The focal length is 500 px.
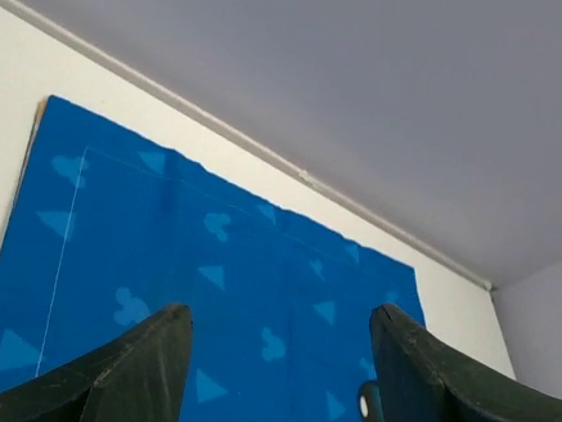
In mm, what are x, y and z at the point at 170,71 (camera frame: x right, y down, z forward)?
(-129, -162, 607)

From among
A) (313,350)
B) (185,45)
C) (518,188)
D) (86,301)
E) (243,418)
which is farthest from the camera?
(518,188)

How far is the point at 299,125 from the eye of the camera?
67.6 centimetres

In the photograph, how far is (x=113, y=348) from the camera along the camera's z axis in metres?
0.10

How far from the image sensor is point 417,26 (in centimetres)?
56.9

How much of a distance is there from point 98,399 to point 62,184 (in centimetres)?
39.4

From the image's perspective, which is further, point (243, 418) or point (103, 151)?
point (103, 151)

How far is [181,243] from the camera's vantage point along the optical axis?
1.604 feet

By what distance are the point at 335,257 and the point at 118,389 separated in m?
0.58

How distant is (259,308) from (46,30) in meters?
0.36

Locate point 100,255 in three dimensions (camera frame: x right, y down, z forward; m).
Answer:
(-0.150, 0.038, 0.424)

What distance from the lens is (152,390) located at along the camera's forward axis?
0.10m

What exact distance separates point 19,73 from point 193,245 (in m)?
0.22

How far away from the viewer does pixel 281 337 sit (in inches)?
20.18

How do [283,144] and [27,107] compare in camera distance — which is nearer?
[27,107]

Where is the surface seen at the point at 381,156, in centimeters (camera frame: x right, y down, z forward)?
(14.4, -7.7, 72.5)

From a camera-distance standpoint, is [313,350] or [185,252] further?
[313,350]

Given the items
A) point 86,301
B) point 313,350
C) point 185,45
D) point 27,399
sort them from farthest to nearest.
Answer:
point 185,45 > point 313,350 > point 86,301 > point 27,399

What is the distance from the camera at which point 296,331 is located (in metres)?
0.54

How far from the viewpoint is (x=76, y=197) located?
0.44 metres

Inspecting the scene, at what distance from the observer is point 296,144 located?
27.67 inches

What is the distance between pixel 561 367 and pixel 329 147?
0.60 metres

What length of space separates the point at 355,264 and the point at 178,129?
29.1cm
